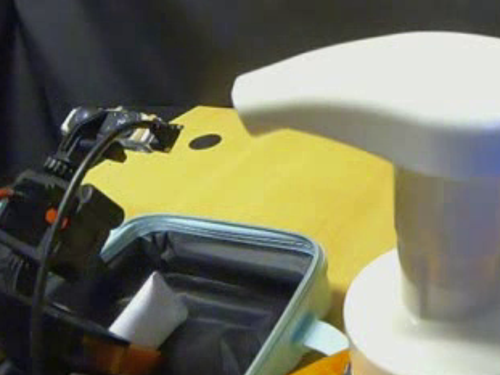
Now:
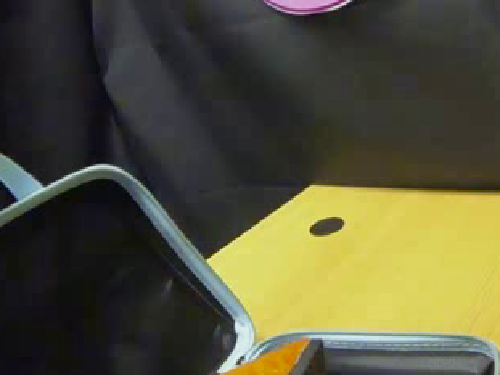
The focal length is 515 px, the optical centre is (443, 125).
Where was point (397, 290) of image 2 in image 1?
[252, 197]
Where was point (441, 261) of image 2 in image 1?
[295, 175]
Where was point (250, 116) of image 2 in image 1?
[144, 38]
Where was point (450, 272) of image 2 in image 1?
[301, 184]
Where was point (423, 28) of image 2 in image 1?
out of view
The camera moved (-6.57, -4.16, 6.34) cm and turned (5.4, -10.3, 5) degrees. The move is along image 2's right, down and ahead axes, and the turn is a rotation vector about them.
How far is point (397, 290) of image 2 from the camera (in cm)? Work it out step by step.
In image 1: (252, 197)
Lens distortion: too large to triangulate
Depth ≈ 58.9 cm
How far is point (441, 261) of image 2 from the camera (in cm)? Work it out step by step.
In image 1: (295, 175)
Lens distortion: too large to triangulate
Depth ≈ 63.5 cm
